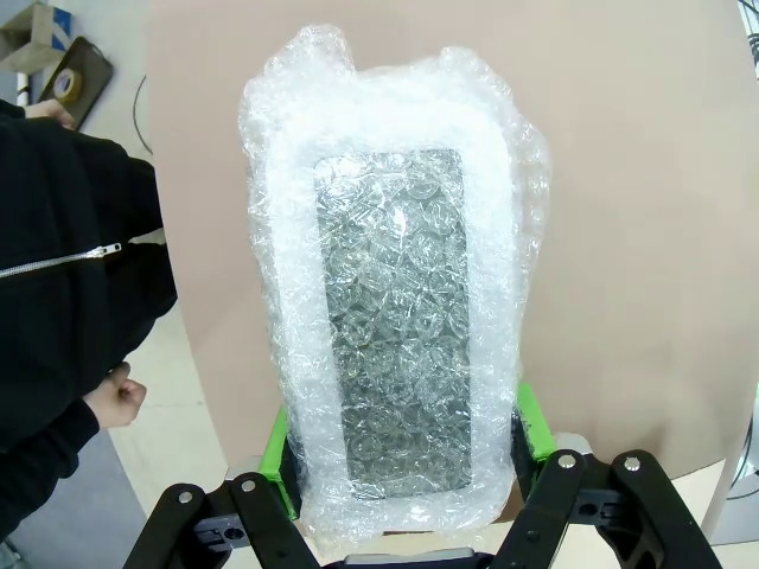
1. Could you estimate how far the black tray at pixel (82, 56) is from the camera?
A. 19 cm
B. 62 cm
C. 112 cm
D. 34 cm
C
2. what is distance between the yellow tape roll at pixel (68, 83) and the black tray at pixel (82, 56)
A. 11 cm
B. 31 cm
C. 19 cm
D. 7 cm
A
